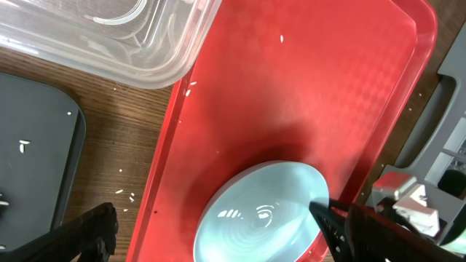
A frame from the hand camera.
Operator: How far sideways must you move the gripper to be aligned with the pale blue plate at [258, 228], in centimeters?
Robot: Right by 3.1cm.
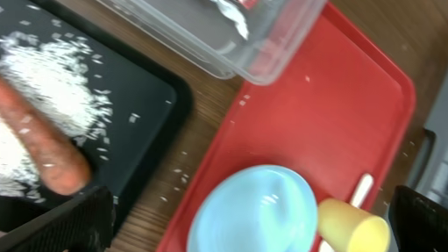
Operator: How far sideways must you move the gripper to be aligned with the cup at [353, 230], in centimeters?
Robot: Right by 12.3cm.
